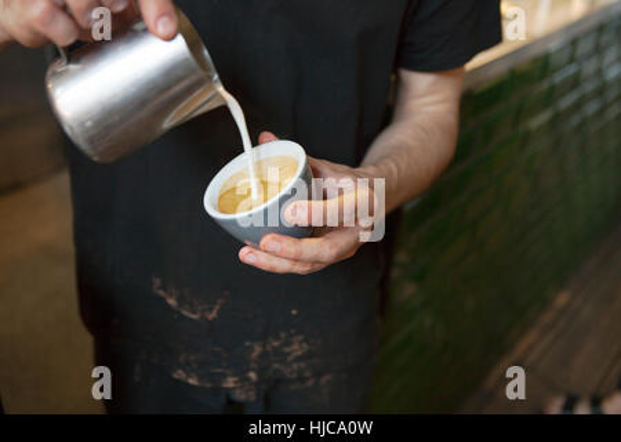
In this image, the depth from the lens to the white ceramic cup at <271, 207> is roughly 22.9 inches.
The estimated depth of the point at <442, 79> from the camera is 31.7 inches.
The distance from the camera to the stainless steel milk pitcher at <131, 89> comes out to 22.7 inches.
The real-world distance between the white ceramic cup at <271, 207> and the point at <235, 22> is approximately 6.9 inches.
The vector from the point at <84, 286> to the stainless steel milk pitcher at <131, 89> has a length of 11.4 inches.
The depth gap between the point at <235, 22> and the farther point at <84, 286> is 5.3 inches.
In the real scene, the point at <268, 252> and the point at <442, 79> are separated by 11.8 inches, point to point.
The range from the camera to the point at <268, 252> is 23.5 inches.
